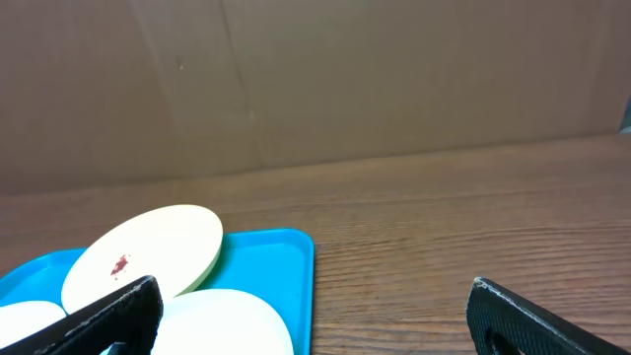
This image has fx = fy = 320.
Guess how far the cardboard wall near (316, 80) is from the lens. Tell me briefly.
0.558 meters, roughly.
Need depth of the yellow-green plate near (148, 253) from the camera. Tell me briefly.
Maybe 0.422 meters.
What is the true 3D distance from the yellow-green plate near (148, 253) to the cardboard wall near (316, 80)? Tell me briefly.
Best guess: 0.377 meters.
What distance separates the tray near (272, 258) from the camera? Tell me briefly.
Looks like 0.388 meters.
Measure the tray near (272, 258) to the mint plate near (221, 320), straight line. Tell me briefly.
Straight line: 0.101 meters.
